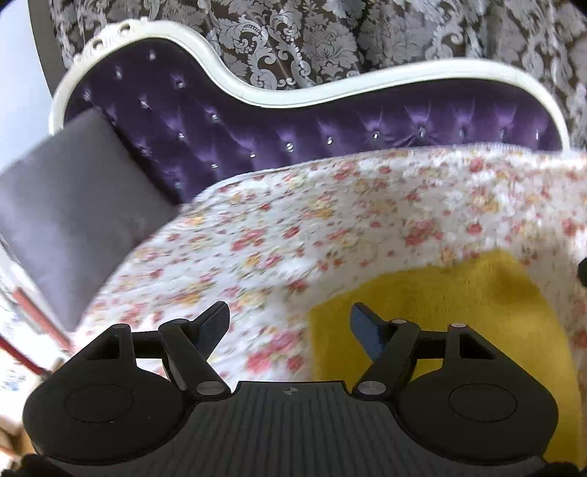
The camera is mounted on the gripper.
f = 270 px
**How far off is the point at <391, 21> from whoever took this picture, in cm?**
Approximately 35.9 centimetres

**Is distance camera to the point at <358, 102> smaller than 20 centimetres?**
No

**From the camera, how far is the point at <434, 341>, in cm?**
Approximately 8.3 centimetres

